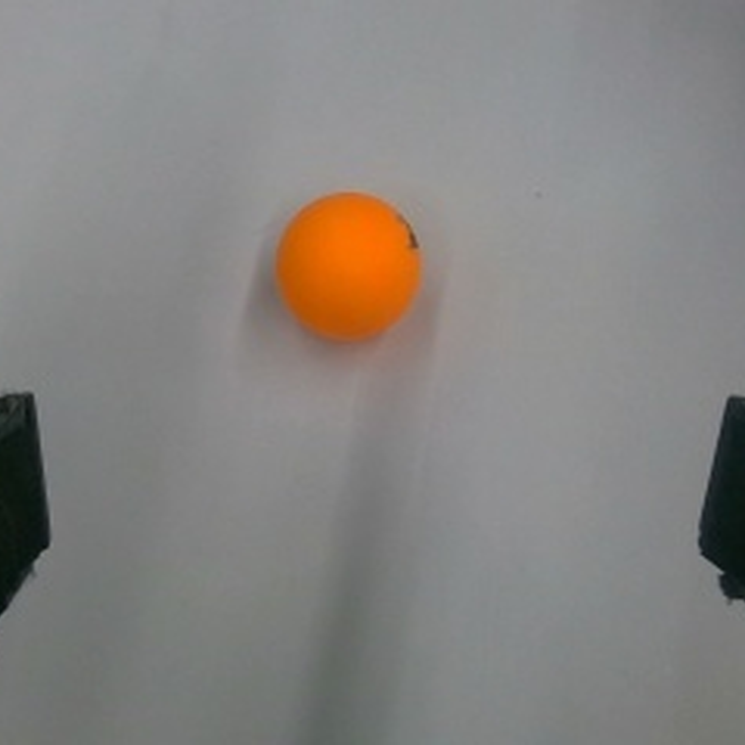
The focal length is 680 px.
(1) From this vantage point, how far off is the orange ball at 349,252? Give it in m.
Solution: 0.175 m
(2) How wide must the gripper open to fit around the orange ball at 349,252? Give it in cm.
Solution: 3.8 cm
